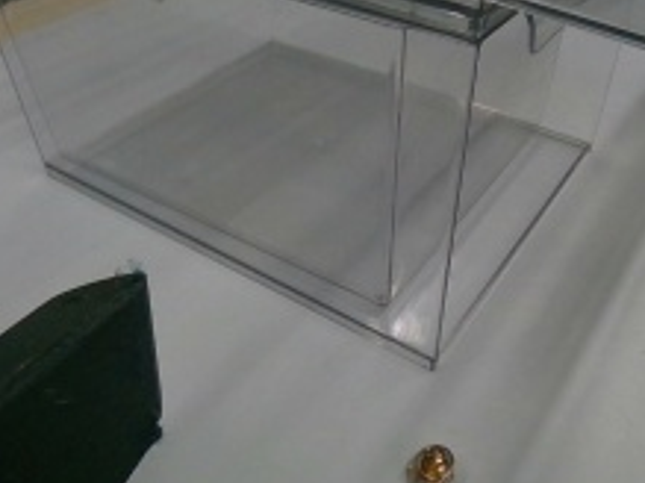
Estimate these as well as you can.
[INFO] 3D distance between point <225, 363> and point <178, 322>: 2.6 cm
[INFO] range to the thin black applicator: Not in view
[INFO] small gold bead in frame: True
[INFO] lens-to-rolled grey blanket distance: Not visible
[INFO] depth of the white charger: Can't see any white charger
